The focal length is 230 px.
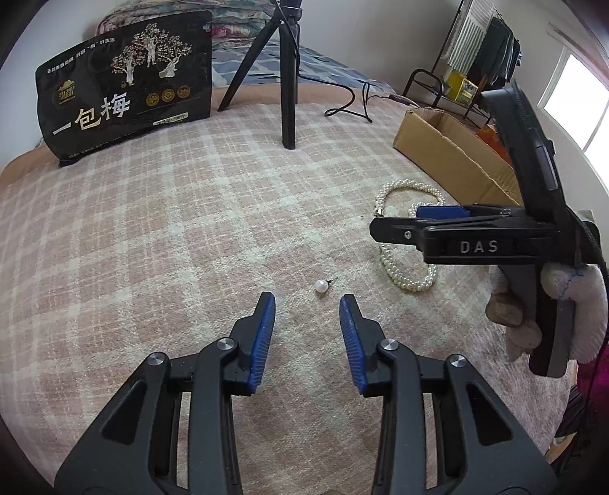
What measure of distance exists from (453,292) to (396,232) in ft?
0.295

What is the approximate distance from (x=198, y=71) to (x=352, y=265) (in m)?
0.274

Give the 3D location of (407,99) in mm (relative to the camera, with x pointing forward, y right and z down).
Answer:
(535, 289, -401)

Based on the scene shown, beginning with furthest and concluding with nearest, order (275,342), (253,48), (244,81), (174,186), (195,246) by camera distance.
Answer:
1. (244,81)
2. (253,48)
3. (174,186)
4. (195,246)
5. (275,342)

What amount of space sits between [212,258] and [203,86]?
0.728 ft

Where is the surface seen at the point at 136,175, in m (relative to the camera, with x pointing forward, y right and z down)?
(0.177, -0.164, -0.063)

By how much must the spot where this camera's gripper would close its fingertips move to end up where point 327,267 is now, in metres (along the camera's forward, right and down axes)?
(0.034, 0.016, -0.016)

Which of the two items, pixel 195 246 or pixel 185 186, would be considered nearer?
pixel 195 246

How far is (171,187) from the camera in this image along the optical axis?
0.176 meters

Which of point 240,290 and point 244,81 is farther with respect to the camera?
point 244,81

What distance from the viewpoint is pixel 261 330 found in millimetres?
90

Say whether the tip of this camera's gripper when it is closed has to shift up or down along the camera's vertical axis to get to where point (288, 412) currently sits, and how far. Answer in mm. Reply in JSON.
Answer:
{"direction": "down", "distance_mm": 60}

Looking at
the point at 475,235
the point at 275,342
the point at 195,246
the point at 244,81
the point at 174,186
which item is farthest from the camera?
the point at 244,81

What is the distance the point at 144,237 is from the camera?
145 millimetres

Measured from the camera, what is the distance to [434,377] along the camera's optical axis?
6.3 cm

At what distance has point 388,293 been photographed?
0.161 m

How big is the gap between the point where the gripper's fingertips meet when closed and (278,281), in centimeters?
2.8

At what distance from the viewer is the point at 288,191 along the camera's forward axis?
0.202 metres

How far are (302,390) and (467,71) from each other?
99.00 inches

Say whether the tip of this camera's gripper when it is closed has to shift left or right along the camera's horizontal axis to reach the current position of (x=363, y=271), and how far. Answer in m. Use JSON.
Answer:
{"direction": "right", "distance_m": 0.043}

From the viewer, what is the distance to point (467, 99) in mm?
1537

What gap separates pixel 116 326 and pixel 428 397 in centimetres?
21.0

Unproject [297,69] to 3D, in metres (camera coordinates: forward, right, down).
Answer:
(0.216, -0.009, -0.195)

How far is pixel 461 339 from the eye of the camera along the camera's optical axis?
5.85 inches

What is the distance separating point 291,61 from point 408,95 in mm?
2201

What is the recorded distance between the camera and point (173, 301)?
12.5cm

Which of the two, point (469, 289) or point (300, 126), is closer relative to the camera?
point (469, 289)
